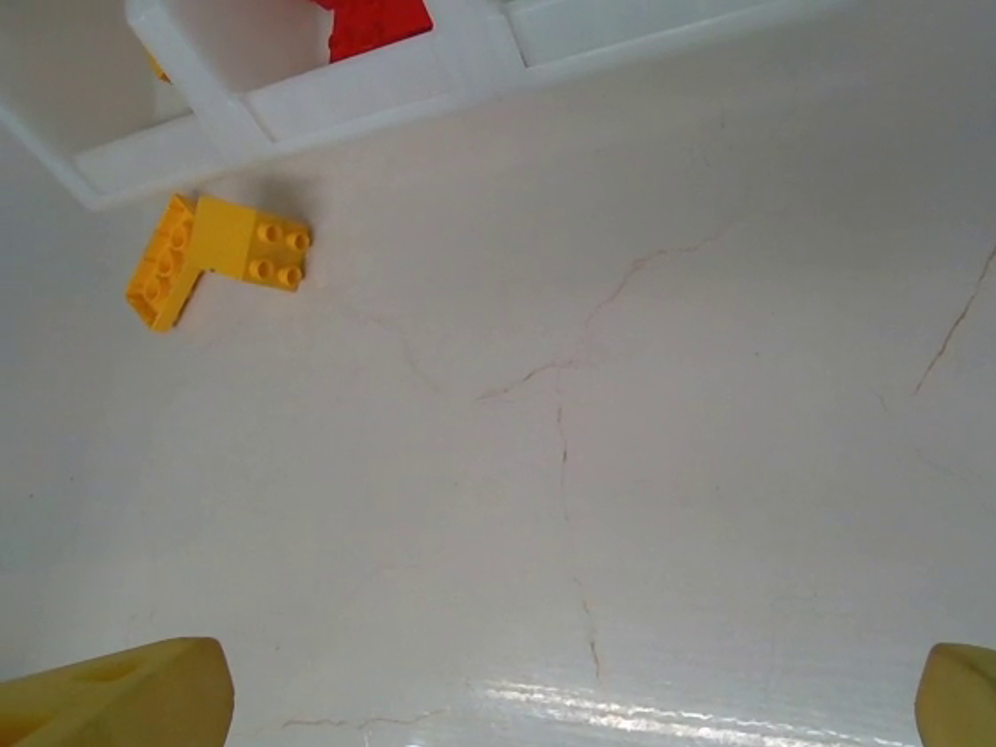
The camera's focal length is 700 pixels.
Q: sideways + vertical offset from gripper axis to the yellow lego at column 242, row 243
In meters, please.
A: left by 0.144 m, then up by 0.008 m
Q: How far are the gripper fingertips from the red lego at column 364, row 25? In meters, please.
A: ~0.274 m
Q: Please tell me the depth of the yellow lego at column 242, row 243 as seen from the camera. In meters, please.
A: ~0.301 m
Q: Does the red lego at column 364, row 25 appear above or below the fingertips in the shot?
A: above
